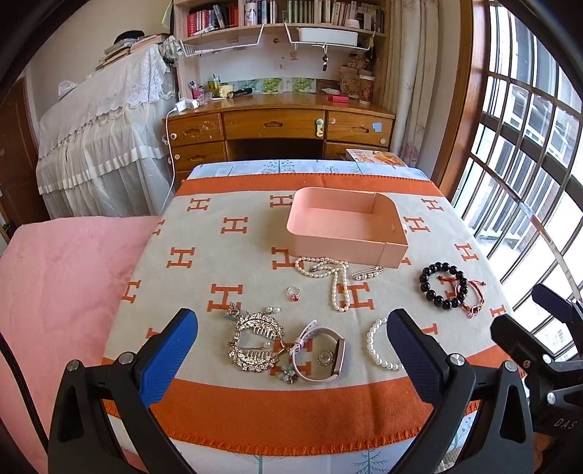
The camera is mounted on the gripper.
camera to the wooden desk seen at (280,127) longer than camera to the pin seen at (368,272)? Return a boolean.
True
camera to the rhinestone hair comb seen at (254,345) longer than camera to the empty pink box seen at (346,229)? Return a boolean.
False
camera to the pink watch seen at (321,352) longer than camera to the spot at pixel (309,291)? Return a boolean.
False
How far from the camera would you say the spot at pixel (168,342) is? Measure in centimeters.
7.7 cm.
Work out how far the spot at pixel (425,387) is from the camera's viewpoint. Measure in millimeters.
63 mm.
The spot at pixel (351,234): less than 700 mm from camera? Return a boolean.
True
